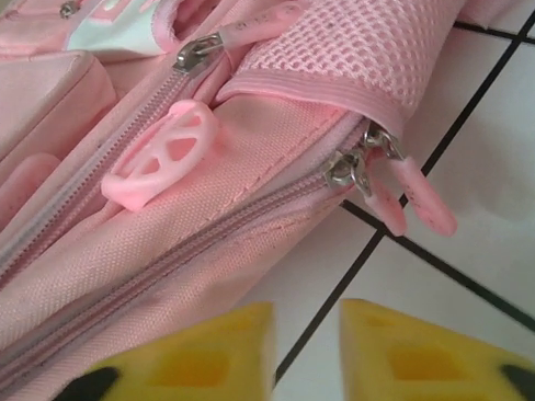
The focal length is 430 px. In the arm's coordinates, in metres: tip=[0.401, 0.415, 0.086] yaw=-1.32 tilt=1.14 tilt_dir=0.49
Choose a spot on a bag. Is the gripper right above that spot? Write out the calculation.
Bag: pixel (207, 66)
Where the gripper would land: (405, 374)
Offset right in the image ≈ -0.031 m
Offset up in the image ≈ 0.086 m
Image right, in the arm's axes = (cos(yaw), sin(yaw)) = (cos(-1.32), sin(-1.32)) = (0.248, -0.969)
Image up, in the arm's axes = (-sin(yaw), cos(yaw)) = (0.969, 0.248)
Move = offset right × image right + offset up × image up = -0.031 × (0.248, -0.969) + 0.086 × (0.969, 0.248) = (0.076, 0.051) m
Target = tip + move = (0.401, 0.415) + (0.076, 0.051) = (0.477, 0.466) m
Length of the move = √(0.076² + 0.051²) = 0.092 m
Lined up (within 0.02 m)? 0.092 ≥ 0.02, so no
